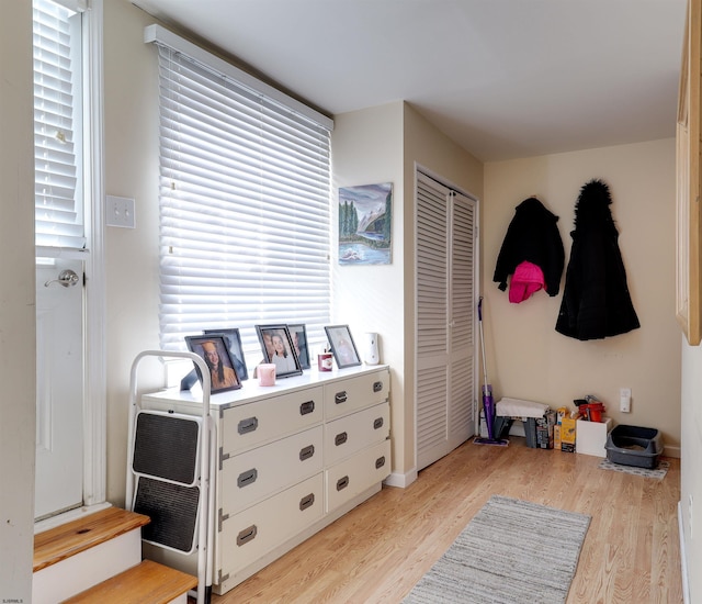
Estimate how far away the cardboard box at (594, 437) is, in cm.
399.6
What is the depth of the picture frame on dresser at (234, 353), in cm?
256.1
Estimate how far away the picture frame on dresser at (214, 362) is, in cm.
234.8
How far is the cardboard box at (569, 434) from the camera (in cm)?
408.6
